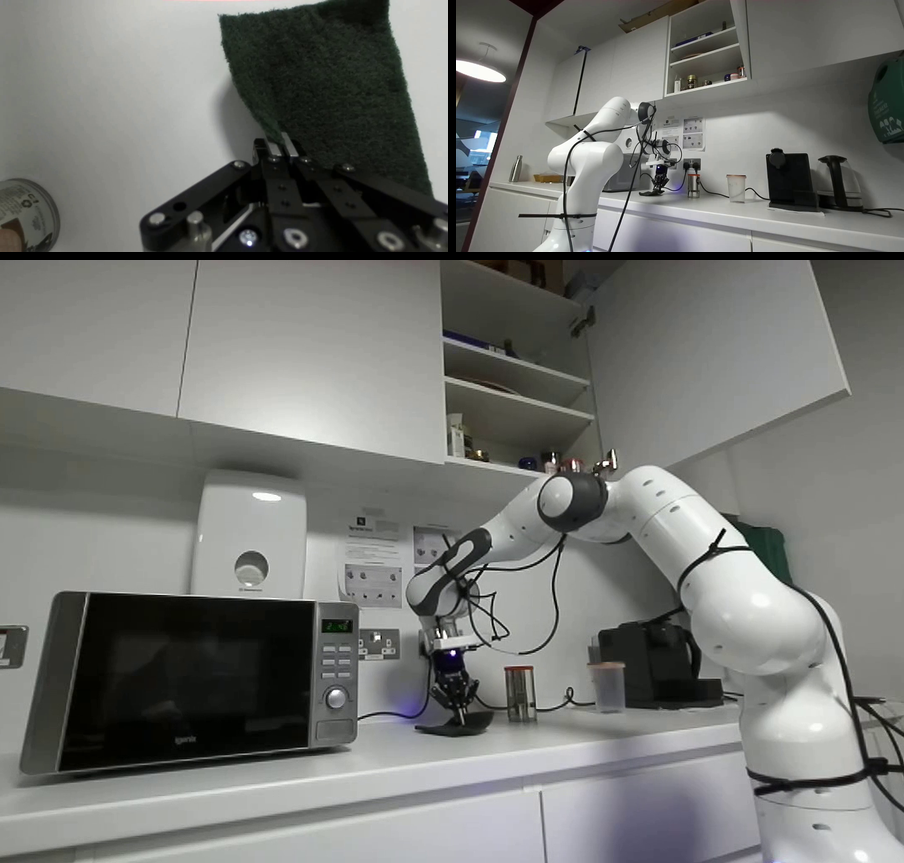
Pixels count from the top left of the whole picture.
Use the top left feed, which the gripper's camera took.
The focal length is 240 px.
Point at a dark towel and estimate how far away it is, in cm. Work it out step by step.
Location: (343, 80)
Edges: (257, 121), (406, 87)
Span in pixels = √((406 - 257)² + (121 - 87)²) = 153 px
Physical span ≈ 10.2 cm
Depth = focal length · physical span / span in pixels = 240 · 10.2 / 153 = 16.0 cm
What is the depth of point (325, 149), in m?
0.170
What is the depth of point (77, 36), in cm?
19.0
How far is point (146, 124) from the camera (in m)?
0.190
